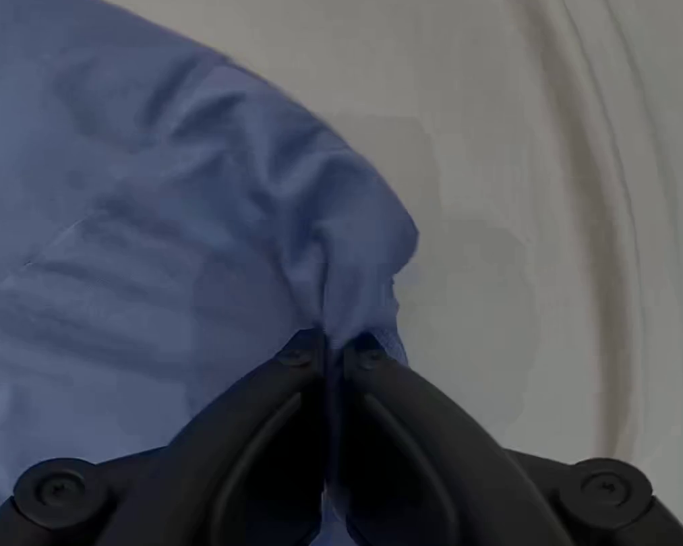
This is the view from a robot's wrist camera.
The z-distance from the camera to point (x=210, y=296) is 117mm.
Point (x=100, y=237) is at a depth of 114mm.
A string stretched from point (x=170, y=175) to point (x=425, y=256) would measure 83mm.
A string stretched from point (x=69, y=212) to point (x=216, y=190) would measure 58mm.
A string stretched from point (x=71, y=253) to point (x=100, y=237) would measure 14mm.
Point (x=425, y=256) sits 112mm from the camera.
